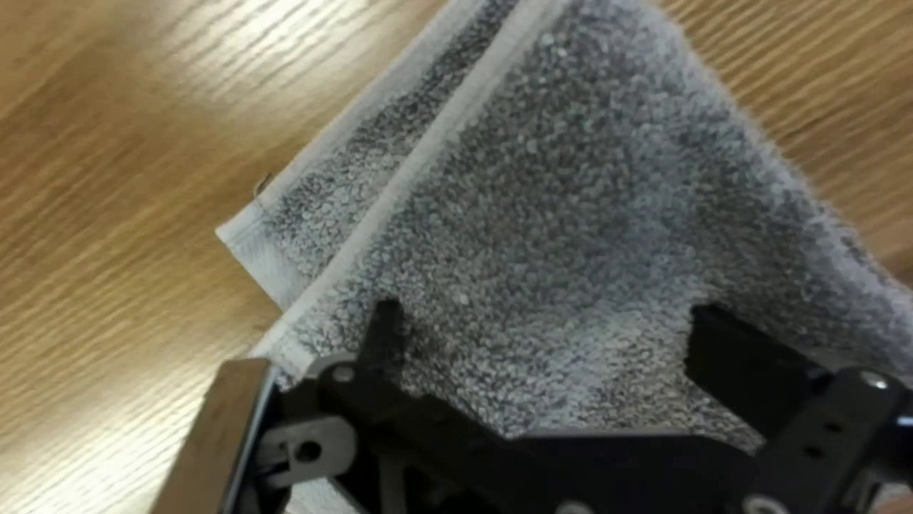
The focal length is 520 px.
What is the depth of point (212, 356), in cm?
18.5
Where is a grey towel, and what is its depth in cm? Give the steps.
Location: (590, 204)
Edges: (283, 202), (852, 232)
Apparent size = √((852 − 283)² + (232 − 202)²) = 570 px
Physical size ≈ 16.2 cm
Distance = focal length × physical size / apparent size = 520 × 16.2 / 570 = 14.8 cm
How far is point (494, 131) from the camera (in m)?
0.143
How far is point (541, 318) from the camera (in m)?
0.157
